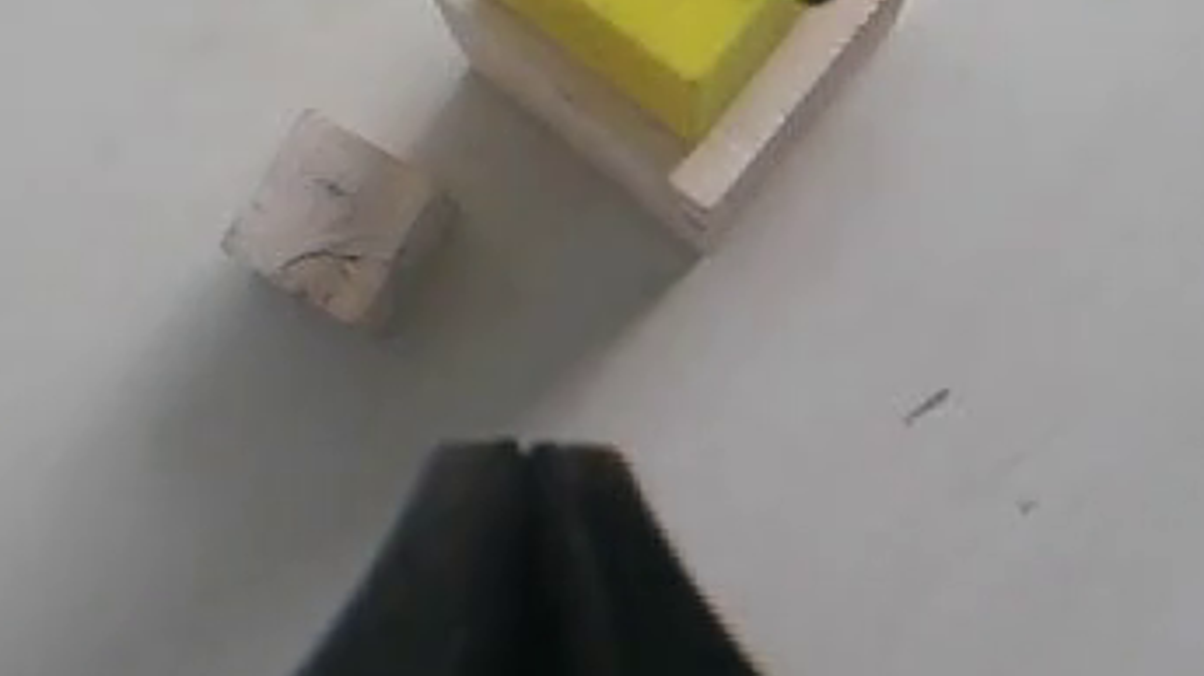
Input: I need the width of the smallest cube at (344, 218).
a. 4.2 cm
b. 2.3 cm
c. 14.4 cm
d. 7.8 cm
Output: a.
